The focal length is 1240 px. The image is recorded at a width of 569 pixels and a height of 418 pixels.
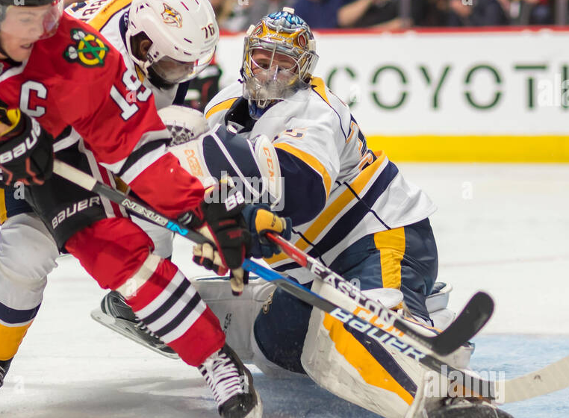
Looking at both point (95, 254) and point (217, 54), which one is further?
point (217, 54)

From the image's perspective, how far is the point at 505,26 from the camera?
28.8 feet

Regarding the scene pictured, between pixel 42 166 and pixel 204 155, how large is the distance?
390 millimetres

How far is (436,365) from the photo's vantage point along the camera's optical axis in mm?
2544

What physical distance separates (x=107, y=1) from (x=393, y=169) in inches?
32.3

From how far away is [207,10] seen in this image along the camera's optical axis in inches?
110

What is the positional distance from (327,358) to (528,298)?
1.72 metres

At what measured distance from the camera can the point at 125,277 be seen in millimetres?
2575

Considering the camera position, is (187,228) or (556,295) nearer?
(187,228)

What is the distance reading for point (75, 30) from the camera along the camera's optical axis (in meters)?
2.56

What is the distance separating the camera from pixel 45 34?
2.49 metres

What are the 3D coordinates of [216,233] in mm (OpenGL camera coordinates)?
(-142, -50, -2559)

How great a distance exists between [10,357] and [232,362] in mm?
535

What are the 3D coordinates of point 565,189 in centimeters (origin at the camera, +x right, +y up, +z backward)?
(168, 12, -744)

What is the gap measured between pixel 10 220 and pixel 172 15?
58 cm

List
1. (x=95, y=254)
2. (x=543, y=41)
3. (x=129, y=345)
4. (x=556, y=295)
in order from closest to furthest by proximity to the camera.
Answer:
1. (x=95, y=254)
2. (x=129, y=345)
3. (x=556, y=295)
4. (x=543, y=41)

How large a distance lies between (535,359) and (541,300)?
0.92 metres

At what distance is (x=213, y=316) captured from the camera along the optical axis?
269 cm

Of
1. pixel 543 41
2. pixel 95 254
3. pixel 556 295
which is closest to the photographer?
pixel 95 254

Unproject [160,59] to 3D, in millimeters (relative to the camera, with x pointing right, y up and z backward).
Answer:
(-281, 338, -2792)

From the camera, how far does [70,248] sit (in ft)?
8.59

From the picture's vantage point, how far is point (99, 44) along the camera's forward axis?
257cm

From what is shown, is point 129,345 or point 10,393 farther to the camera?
point 129,345
